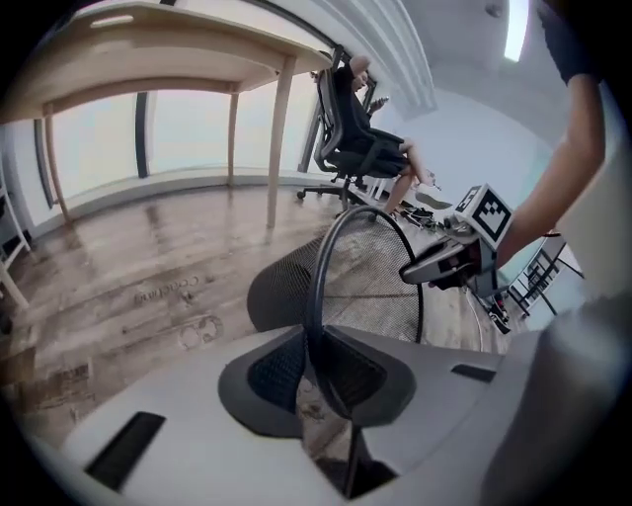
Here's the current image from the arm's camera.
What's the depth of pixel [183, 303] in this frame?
The camera is separated from pixel [183, 303] by 0.308 m.
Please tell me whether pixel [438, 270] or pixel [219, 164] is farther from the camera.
Between pixel [438, 270] and pixel [219, 164], the one lying at greater depth is pixel [219, 164].
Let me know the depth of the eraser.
I can't tell, because I don't see any eraser.
